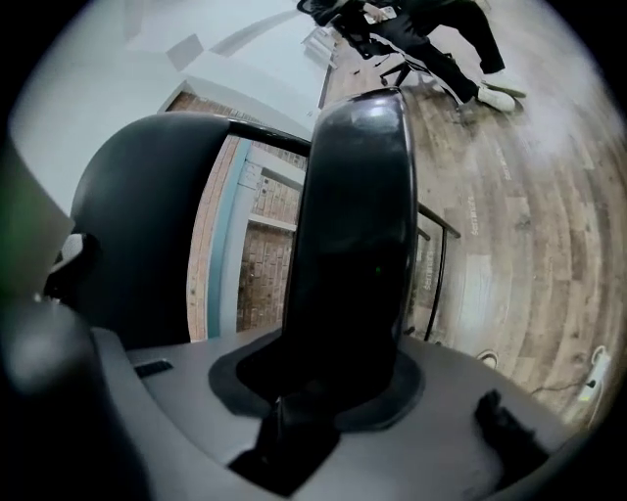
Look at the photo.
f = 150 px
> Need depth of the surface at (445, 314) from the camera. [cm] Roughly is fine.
Approximately 48 cm.
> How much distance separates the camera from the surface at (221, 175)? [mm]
The camera is 937 mm from the surface at (221, 175).
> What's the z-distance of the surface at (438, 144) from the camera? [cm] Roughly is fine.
Roughly 55 cm.
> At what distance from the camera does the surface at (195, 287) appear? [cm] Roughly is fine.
About 85 cm from the camera.
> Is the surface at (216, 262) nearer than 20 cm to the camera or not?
nope
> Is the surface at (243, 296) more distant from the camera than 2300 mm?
nope
